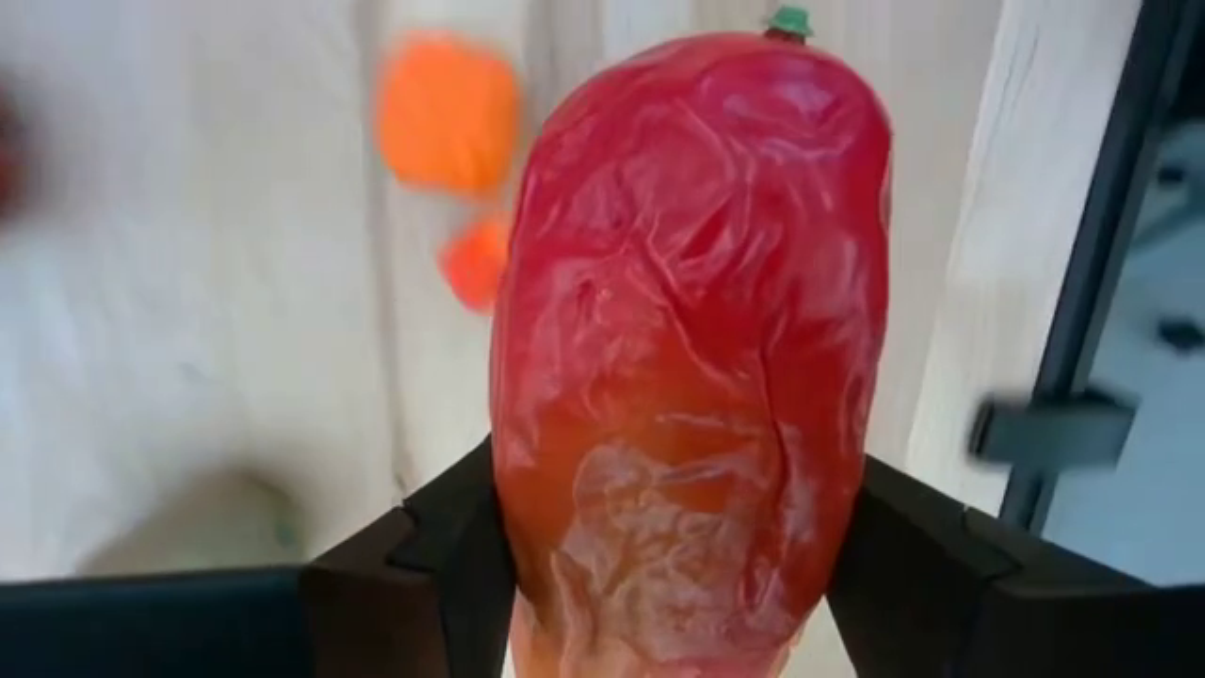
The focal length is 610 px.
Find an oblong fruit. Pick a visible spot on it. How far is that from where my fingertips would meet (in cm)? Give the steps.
Where the fingertips would meet: pixel (664, 451), depth ≈ 11.0 cm
Oblong fruit: pixel (688, 339), depth ≈ 7.2 cm
Ahead = object depth - fingertip depth = 7.2 - 11.0 = -3.8 cm
Right of the fingertips ≈ -0.1 cm
Down from the fingertips ≈ -2.0 cm
Straight-line distance = √(ahead² + right² + down²) = √((-3.8)² + (-0.1)² + (-2.0)²) = 4.3 cm
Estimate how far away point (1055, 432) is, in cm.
21.8
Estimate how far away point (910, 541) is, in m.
0.071
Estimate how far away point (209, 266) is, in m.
0.185
